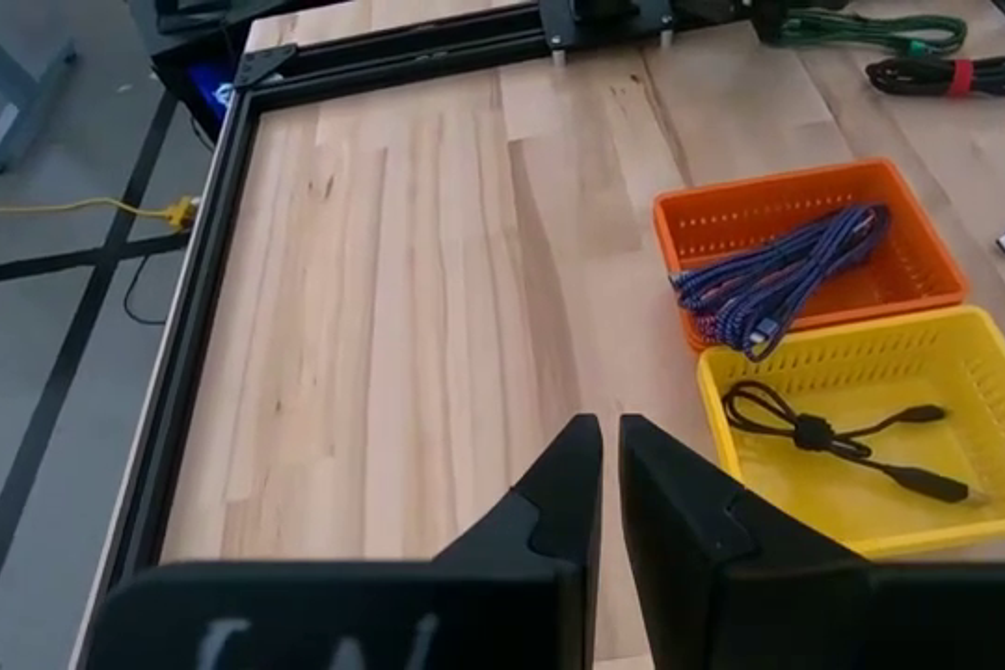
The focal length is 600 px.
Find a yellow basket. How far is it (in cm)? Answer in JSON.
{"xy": [857, 371], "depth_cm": 34.6}
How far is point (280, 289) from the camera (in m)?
0.48
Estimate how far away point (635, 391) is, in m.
0.39
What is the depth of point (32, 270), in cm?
177.3
